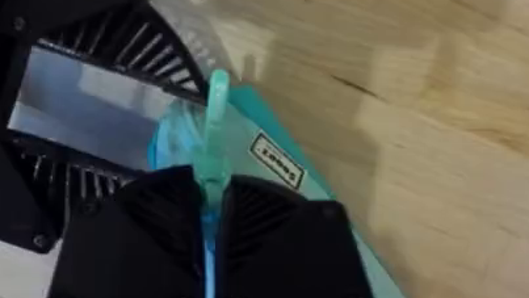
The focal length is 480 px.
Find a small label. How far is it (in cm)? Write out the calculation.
Location: (265, 150)
Edge pixels: (253, 140), (301, 181)
Apparent span = sqrt((301 - 253)^2 + (181 - 140)^2) = 63 px
Physical span: about 3.0 cm
Distance from the camera = focal length * physical span / apparent span = 480 * 3.0 / 63 = 22.9 cm
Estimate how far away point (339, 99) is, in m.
0.286
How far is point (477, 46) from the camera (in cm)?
27.3
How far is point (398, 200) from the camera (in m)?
0.294
